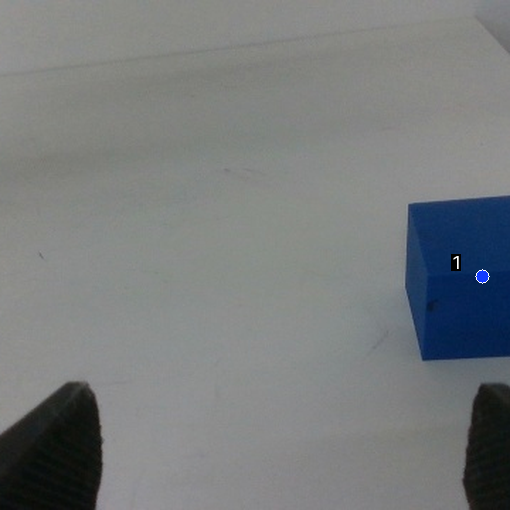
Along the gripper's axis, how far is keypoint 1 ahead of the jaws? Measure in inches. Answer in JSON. {"answer_in": 5.4}
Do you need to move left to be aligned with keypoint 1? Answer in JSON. {"answer": false}
